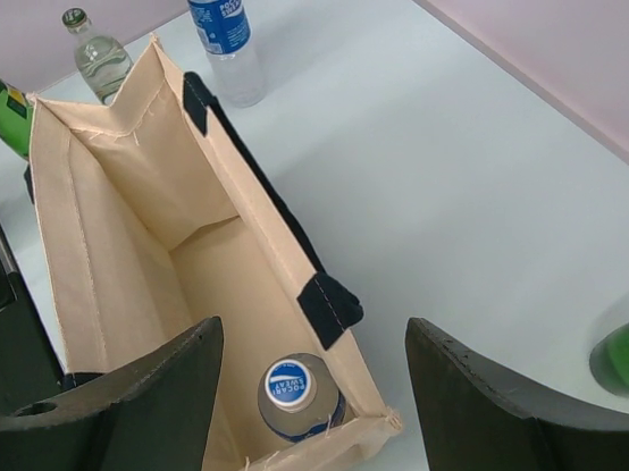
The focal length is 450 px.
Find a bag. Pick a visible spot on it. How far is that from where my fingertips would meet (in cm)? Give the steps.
Where the fingertips would meet: at (313, 326), depth ≈ 14.9 cm
Bag: at (167, 229), depth ≈ 50.5 cm
Ahead = object depth - fingertip depth = 50.5 - 14.9 = 35.6 cm
Right of the fingertips ≈ -16.9 cm
Down from the fingertips ≈ -6.9 cm
Total distance = √(ahead² + right² + down²) = √(35.6² + (-16.9)² + (-6.9)²) = 40.0 cm
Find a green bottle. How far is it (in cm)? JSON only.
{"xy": [6, 108], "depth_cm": 53.4}
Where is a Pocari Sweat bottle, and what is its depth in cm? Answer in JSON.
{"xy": [301, 400], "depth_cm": 27.1}
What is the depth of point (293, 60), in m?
0.67
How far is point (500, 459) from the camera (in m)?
0.07
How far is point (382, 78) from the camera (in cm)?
63.9
